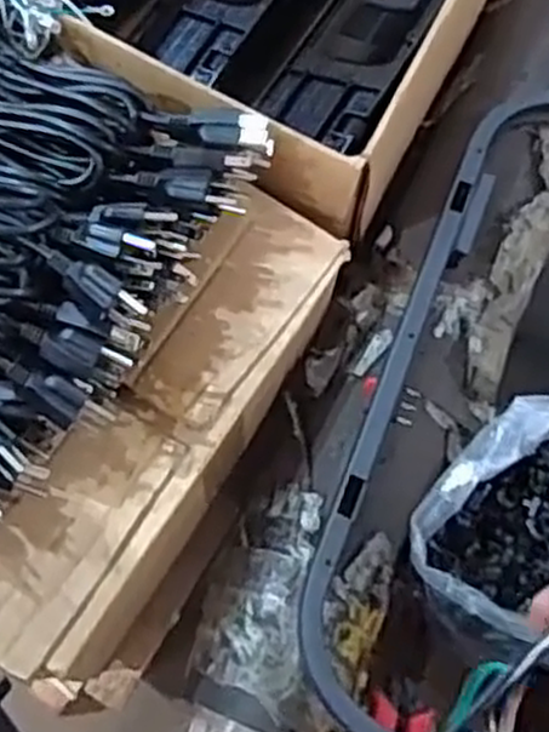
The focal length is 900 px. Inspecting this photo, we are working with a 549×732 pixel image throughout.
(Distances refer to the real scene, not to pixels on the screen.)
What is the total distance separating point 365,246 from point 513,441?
177 millimetres

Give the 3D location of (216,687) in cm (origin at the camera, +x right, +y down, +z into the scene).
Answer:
(-3.9, 20.0, 60.7)

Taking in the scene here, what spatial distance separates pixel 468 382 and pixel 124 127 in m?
0.309

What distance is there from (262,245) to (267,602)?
238 millimetres

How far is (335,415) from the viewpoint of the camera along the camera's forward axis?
2.174 feet

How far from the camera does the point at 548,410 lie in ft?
2.220

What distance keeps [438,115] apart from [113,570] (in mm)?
460

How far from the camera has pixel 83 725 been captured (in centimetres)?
133.7

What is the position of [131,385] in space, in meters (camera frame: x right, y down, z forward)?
(-0.099, 0.012, 0.622)

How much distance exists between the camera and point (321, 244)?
2.083 feet

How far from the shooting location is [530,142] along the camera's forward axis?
0.733 metres

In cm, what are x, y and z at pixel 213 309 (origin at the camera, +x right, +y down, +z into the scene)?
(-4.3, -4.1, 62.4)

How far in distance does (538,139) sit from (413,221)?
5.01 inches

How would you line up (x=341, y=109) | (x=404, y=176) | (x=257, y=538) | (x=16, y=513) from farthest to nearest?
(x=341, y=109) → (x=404, y=176) → (x=257, y=538) → (x=16, y=513)

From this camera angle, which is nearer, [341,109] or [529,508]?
[529,508]

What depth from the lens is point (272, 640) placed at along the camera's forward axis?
0.608m

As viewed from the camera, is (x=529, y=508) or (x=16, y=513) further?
(x=529, y=508)

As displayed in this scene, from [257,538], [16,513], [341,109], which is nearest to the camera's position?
[16,513]

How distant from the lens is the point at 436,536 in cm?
67.7

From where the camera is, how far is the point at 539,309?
112.9 cm

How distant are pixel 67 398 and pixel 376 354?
234 millimetres

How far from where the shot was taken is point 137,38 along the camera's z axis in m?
0.914

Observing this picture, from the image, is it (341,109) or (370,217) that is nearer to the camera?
(370,217)
